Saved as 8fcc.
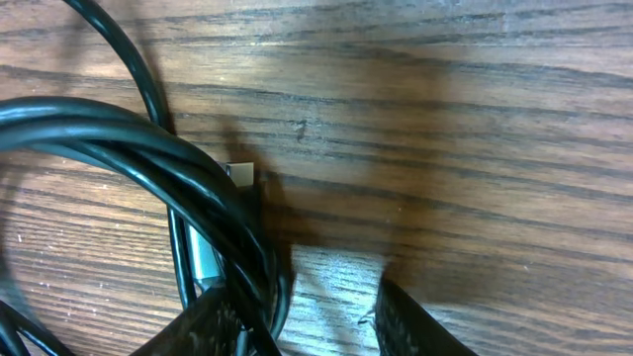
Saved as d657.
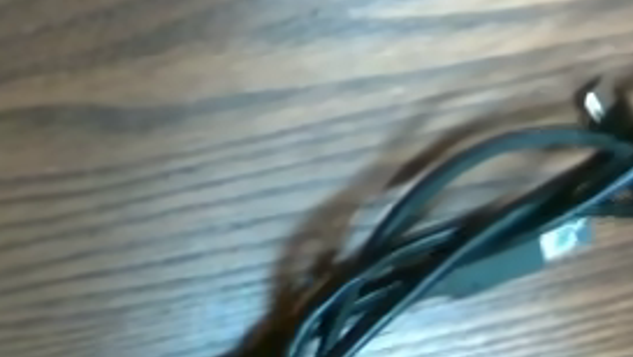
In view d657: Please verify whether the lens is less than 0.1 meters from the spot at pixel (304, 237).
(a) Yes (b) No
b
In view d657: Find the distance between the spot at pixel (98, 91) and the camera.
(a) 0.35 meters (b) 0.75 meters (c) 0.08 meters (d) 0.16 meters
d
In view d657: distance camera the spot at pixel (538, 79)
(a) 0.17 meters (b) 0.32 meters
a
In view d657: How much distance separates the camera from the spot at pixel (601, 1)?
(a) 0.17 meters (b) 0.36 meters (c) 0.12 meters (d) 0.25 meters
a
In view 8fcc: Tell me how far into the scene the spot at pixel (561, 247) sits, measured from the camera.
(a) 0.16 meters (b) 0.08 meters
b
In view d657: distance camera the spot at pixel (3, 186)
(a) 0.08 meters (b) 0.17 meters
b
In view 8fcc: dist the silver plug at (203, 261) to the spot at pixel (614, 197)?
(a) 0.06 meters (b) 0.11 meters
b
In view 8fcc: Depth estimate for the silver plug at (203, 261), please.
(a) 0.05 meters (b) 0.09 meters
b
